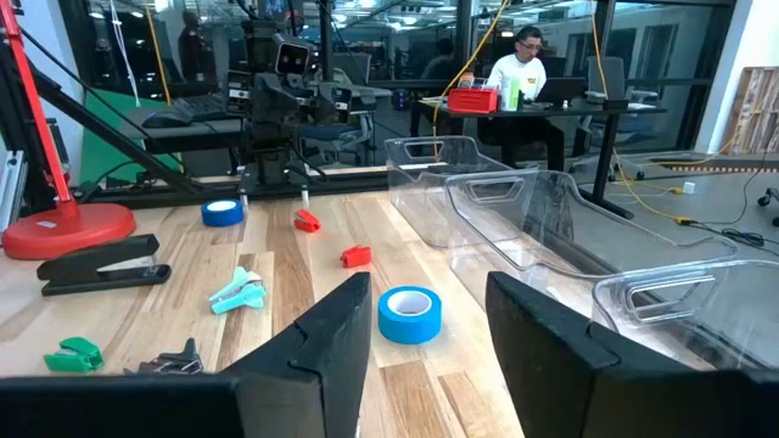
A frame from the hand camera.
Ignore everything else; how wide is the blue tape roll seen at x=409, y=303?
About 5.7 centimetres across.
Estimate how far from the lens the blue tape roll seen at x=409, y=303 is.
Its depth is about 38.4 centimetres.
